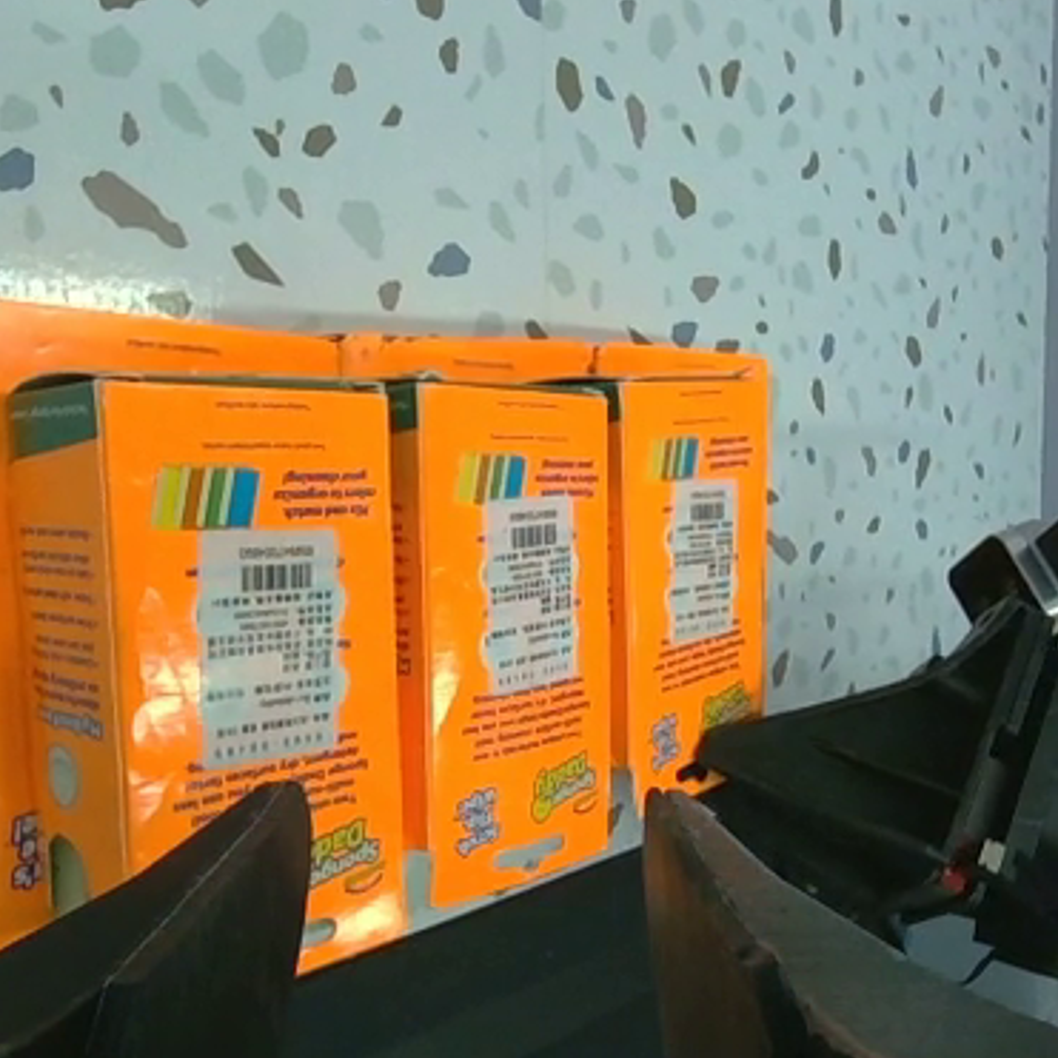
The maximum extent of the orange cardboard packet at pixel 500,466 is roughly 5.1 in.
